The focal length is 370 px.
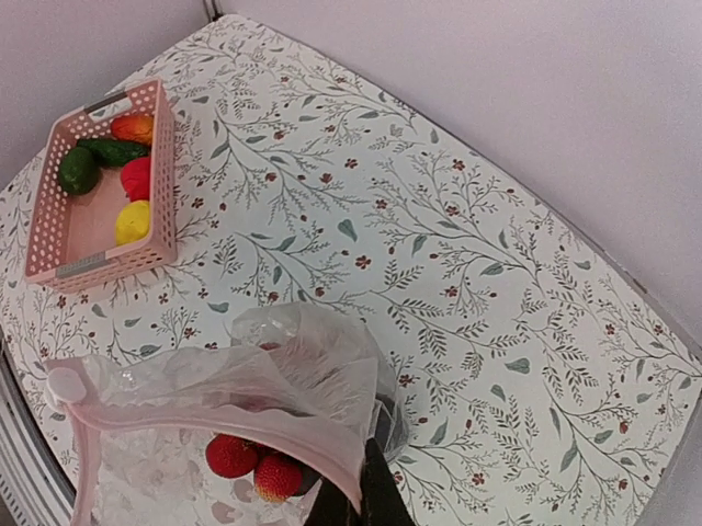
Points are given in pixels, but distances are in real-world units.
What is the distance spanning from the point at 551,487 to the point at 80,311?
625 millimetres

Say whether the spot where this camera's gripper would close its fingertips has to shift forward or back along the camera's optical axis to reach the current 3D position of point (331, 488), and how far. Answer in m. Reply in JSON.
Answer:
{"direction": "back", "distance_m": 0.026}

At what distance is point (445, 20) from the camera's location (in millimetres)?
378

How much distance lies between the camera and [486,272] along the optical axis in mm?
426

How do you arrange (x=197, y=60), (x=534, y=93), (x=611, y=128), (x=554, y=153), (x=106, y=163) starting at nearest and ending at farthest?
1. (x=611, y=128)
2. (x=534, y=93)
3. (x=554, y=153)
4. (x=106, y=163)
5. (x=197, y=60)

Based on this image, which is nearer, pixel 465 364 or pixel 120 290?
pixel 465 364

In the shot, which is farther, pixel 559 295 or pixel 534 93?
pixel 559 295

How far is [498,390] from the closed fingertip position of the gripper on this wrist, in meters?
0.33

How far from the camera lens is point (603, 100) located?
30.5 centimetres

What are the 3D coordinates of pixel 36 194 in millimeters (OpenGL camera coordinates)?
(-442, 93, -387)

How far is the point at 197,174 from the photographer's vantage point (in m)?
0.49

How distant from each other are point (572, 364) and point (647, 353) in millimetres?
131

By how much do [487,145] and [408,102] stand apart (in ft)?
0.47

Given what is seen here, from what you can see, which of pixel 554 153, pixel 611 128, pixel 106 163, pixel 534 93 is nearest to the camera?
pixel 611 128

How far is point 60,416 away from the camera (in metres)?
0.35

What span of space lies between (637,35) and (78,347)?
71.7 cm

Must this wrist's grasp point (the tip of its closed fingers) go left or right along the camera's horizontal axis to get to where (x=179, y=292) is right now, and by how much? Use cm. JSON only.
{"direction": "left", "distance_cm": 21.2}

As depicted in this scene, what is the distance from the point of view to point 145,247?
1.194ft

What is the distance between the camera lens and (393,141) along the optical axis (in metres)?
0.50

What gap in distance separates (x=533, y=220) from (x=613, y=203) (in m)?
0.11

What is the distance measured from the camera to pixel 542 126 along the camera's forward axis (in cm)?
39.4

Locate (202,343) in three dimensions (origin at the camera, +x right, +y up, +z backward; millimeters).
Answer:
(-172, -95, -396)

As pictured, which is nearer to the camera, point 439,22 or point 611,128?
point 611,128

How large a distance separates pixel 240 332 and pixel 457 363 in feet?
0.78

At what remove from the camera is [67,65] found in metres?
0.51

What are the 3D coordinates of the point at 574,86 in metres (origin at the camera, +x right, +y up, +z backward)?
(0.237, 0.187, -0.321)

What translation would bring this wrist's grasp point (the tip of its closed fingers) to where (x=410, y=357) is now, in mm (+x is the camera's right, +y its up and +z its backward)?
(61, -52, -297)
